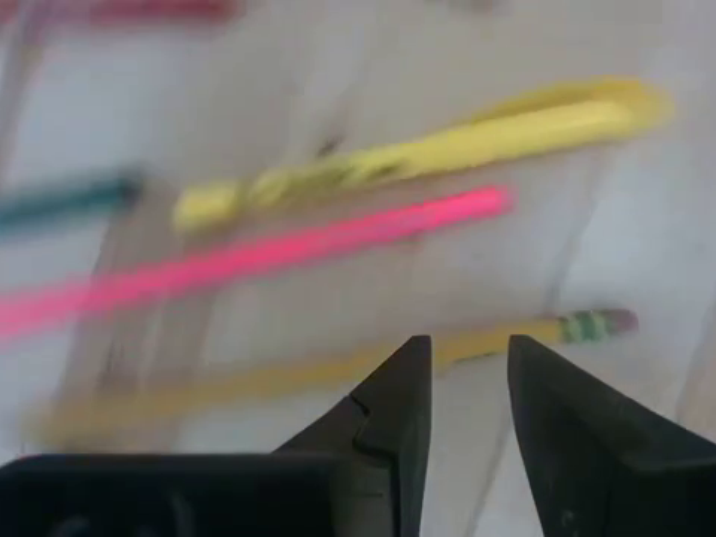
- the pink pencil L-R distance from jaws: Left by 13.5 centimeters
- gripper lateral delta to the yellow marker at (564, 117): Right by 2.9 centimeters
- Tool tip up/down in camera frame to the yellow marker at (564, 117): Up
